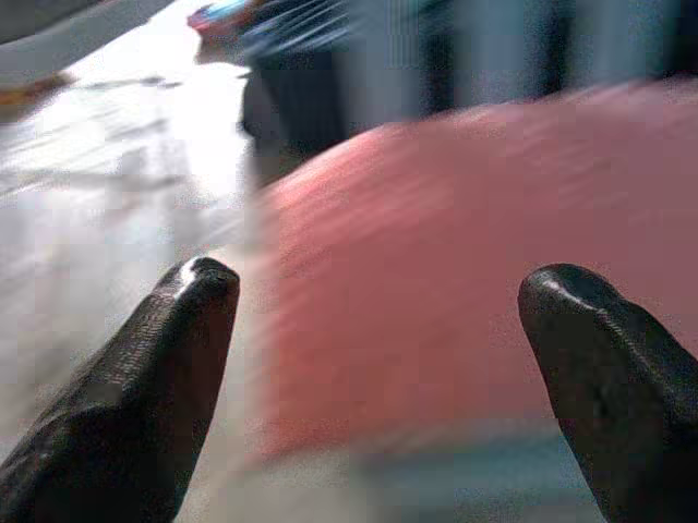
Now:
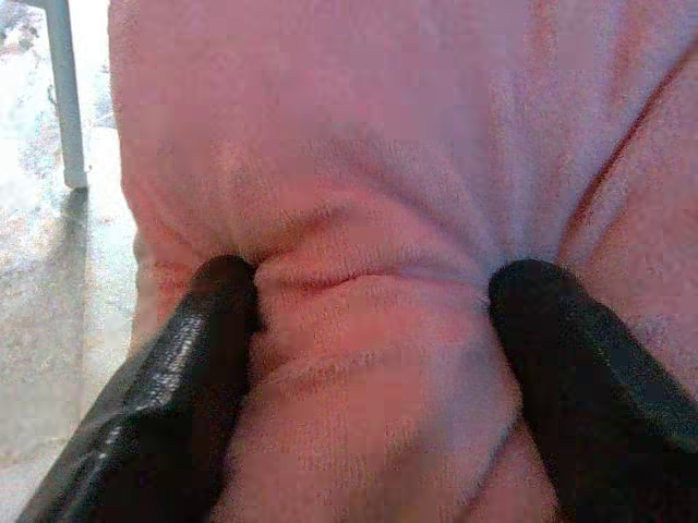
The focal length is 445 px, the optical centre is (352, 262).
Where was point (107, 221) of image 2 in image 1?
hidden
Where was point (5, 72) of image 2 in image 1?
[136, 240]
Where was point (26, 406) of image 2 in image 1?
hidden
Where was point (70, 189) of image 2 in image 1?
hidden
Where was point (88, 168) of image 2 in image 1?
hidden
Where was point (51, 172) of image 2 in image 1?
hidden
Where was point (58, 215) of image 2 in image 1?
hidden
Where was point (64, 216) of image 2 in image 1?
hidden
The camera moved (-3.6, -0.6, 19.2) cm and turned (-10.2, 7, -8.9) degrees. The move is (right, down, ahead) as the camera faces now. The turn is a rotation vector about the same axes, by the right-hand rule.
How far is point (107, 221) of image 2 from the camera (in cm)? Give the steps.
Same point in image 1: hidden, so can't triangulate
Depth ≈ 48.8 cm
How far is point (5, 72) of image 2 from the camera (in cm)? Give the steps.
Same point in image 1: (136, 240)
Lens distortion: small
Without the rotation = (136, 240) rotated by (10.2, -7, 8.9) degrees = (69, 113)
Disparity in x = 69 − 5 = 64 px
Pixels from centre = 69 − 352 = -283 px
Depth = (focal length × move right − pixels from centre × move ahead) ÷ disparity = (445 × (-3.6) − (-283) × 19.2) ÷ 64 = (-1602 − (-5433.6)) ÷ 64 = 3831.6 ÷ 64 = 59.9 cm
